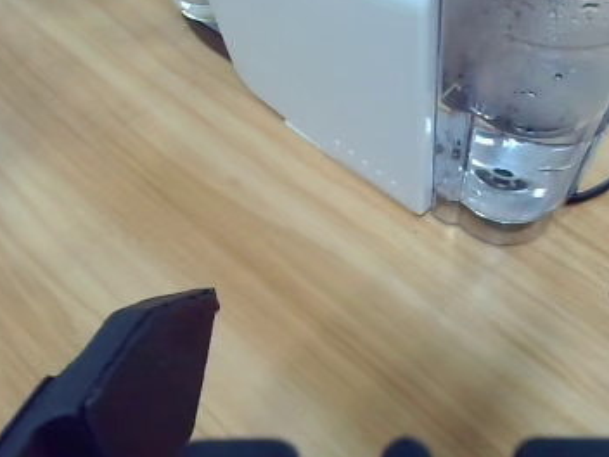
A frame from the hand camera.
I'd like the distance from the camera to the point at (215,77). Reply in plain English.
From the viewpoint of this photo, the point at (215,77) is 42.6 cm away.
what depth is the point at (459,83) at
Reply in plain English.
The point at (459,83) appears at a camera distance of 23.0 cm.
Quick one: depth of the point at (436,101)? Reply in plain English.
The distance from the camera to the point at (436,101) is 24.8 cm.
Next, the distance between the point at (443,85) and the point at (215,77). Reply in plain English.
The estimated distance from the point at (215,77) to the point at (443,85) is 23.0 cm.
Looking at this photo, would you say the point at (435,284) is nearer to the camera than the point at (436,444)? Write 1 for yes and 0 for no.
0
